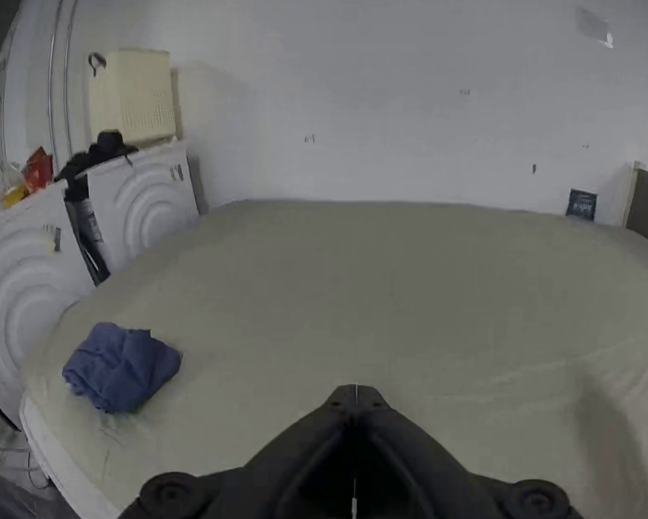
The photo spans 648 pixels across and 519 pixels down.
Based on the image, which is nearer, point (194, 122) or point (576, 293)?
point (576, 293)

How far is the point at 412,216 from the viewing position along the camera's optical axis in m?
0.844

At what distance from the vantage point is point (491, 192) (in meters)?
0.959

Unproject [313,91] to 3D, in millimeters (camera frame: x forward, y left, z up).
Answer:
(984, 65, 709)

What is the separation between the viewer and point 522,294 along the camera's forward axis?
40.6 centimetres

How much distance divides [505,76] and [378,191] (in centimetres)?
75.2

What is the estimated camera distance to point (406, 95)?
0.898 meters

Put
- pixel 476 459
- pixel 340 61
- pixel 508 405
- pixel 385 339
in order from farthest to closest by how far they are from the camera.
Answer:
1. pixel 340 61
2. pixel 385 339
3. pixel 508 405
4. pixel 476 459

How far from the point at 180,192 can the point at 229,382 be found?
1075 millimetres

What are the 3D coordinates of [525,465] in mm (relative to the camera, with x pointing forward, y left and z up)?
(159, -200, -211)

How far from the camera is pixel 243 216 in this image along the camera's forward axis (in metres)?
1.007

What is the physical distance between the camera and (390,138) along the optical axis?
0.994m

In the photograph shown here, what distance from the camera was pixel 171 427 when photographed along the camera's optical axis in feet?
0.840

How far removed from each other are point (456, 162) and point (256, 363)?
103.5cm

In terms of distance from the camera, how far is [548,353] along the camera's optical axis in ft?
0.904

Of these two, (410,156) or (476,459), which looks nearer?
(476,459)

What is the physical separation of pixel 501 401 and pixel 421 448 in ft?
0.906

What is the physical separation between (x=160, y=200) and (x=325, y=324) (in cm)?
99.1

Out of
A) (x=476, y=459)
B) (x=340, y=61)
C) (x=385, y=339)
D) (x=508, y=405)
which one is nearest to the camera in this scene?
(x=476, y=459)

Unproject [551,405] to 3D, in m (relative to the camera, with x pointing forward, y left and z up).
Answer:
(0.206, -0.274, -0.177)

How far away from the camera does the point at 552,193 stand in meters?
0.862

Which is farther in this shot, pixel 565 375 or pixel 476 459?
pixel 565 375

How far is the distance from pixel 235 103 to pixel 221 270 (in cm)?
91.1
